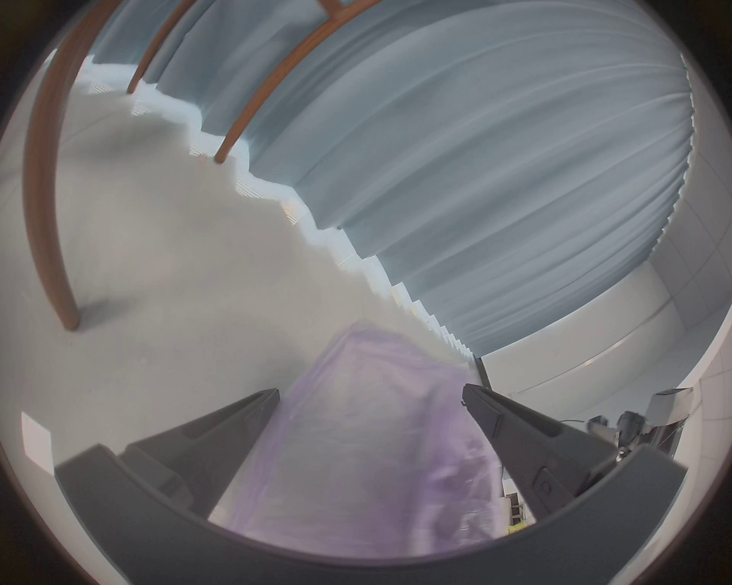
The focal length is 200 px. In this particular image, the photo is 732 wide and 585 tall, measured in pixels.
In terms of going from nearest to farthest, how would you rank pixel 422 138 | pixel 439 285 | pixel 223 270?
pixel 223 270, pixel 422 138, pixel 439 285

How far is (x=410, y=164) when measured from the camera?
1.306 ft

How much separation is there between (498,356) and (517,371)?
0.304m

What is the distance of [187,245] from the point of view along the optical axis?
0.229m

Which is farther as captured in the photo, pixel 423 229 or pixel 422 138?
pixel 423 229

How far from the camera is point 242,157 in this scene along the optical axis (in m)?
0.393

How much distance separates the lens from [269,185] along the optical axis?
442 mm

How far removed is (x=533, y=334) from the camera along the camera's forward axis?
1928 millimetres

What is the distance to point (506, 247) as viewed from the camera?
0.709m

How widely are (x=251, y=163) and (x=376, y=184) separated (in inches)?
11.75

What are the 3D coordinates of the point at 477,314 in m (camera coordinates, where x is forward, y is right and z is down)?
(1.200, 0.735, 0.145)

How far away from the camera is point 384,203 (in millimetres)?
556

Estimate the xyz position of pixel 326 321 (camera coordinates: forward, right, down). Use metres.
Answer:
(0.427, -0.087, 0.062)

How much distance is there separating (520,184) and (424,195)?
370 millimetres

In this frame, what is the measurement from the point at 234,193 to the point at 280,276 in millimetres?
214

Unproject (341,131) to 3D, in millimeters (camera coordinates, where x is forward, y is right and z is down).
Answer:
(385, -58, -382)

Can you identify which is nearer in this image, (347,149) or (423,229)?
(347,149)

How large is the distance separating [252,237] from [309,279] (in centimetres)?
15.4

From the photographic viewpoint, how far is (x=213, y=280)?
0.251 meters

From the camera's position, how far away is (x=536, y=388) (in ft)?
5.583

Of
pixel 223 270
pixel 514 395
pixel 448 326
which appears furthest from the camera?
pixel 514 395

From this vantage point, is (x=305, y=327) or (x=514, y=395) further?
(x=514, y=395)

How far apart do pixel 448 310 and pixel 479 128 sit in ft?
3.028
